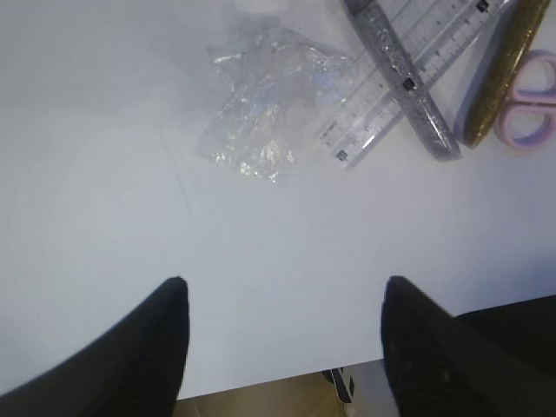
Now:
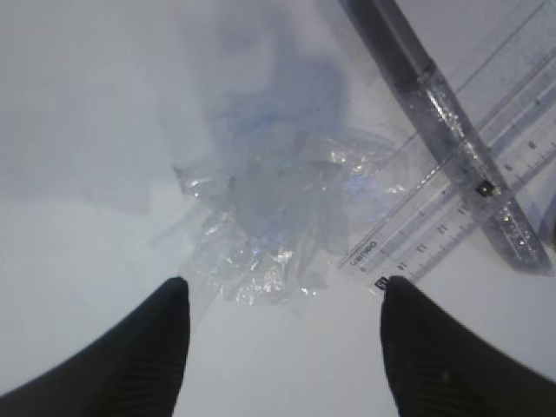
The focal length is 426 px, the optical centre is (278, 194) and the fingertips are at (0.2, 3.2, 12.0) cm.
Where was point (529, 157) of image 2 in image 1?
[436, 62]
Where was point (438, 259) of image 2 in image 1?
[379, 137]
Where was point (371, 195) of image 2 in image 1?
[334, 86]
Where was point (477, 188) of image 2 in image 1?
[403, 83]
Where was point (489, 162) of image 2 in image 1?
[410, 64]
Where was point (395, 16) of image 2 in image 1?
out of view
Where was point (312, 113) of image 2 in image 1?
[297, 29]
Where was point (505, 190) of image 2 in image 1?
[422, 86]
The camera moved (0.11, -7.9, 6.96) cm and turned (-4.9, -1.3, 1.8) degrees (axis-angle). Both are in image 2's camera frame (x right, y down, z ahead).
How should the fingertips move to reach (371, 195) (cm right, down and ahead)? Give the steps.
In image 1: (334, 86)
Lens distortion: small
Without the rotation = (334, 86) rotated by (4.9, 1.3, -1.8) degrees = (341, 44)
Shift in y = 44 − 195 = -151 px
Pixels from centre = 44 − 194 = -150 px
Depth = (focal length × move down − pixels from centre × move ahead) / shift = (426 × (-7.9) − (-150) × 6.96) / (-151) = (-3365.4 − (-1044)) / (-151) = -2321.4 / (-151) = 15.4 cm
Right of the camera = (x − centre x) × depth / focal length = (371 − 278) × 15.4 / 426 = 3.4 cm
Down from the camera = (y − centre y) × depth / focal length = (195 − 194) × 15.4 / 426 = 0.0 cm
From the fingertips = (right, down, depth) − fingertips = (3.4, 0.0, 15.4) − (0.2, 3.2, 12.0) = (3.2, -3.2, 3.4) cm
Is that point where the fingertips would close? no
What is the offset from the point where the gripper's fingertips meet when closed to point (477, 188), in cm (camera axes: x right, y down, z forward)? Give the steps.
In image 1: (403, 83)
Lens distortion: small
Without the rotation = (403, 83) rotated by (4.9, 1.3, -1.8) degrees = (413, 38)
Shift in y = 38 − 188 = -150 px
Pixels from centre = 38 − 194 = -156 px
Depth = (focal length × move down − pixels from centre × move ahead) / shift = (426 × (-7.9) − (-156) × 6.96) / (-150) = (-3365.4 − (-1085.76)) / (-150) = -2279.64 / (-150) = 15.2 cm
Right of the camera = (x − centre x) × depth / focal length = (477 − 278) × 15.2 / 426 = 7.1 cm
Down from the camera = (y − centre y) × depth / focal length = (188 − 194) × 15.2 / 426 = -0.2 cm
From the fingertips = (right, down, depth) − fingertips = (7.1, -0.2, 15.2) − (0.2, 3.2, 12.0) = (6.9, -3.4, 3.2) cm
Is that point where the fingertips would close? no
